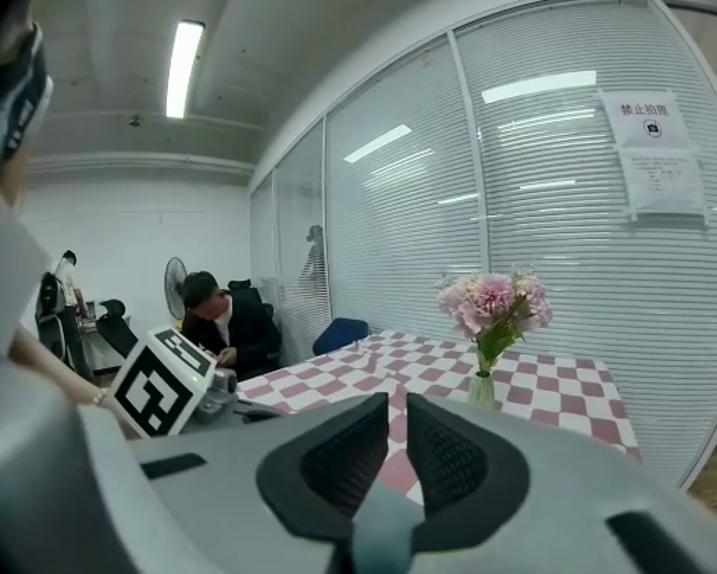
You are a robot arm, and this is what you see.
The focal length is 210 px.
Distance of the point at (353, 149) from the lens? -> I'd estimate 126.4 cm.
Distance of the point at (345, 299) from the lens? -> I'd estimate 142.7 cm.
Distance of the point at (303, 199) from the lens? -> I'd estimate 181.8 cm.
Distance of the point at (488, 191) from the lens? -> I'd estimate 67.9 cm.
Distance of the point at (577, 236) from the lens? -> I'd estimate 45.6 cm.
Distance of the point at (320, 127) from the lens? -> I'd estimate 156.2 cm.
